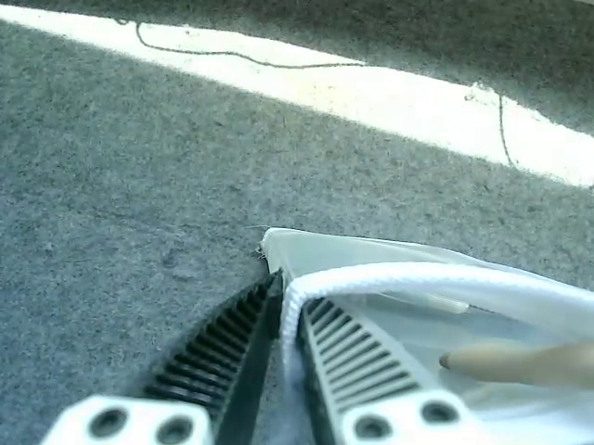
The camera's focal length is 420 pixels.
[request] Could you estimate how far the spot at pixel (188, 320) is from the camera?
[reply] 292 mm
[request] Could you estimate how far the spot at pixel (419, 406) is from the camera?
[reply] 75 mm
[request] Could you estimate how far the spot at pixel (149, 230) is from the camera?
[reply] 307 mm
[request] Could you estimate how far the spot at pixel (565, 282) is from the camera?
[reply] 315 mm
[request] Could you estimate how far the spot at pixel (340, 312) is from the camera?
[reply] 112 mm
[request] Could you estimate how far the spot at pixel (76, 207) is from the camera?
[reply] 309 mm
